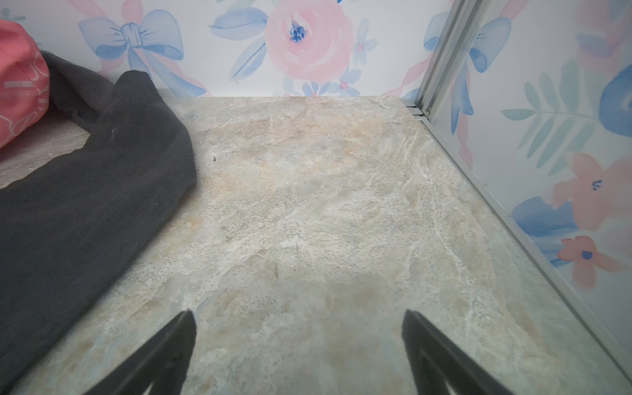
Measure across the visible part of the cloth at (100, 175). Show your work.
Actual size: about 30.0 cm
Edges: (42, 354), (135, 70)
Apparent size = sqrt((135 - 42)^2 + (354 - 70)^2) = 299 px
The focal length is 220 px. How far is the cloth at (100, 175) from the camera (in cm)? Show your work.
Distance = focal length * actual size / apparent size = 220 * 30.0 / 299 = 22.1 cm
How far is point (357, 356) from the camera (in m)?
0.152
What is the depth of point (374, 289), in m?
0.182
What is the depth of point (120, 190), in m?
0.220
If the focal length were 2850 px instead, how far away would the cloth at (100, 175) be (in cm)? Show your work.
Distance = focal length * actual size / apparent size = 2850 * 30.0 / 299 = 286.0 cm
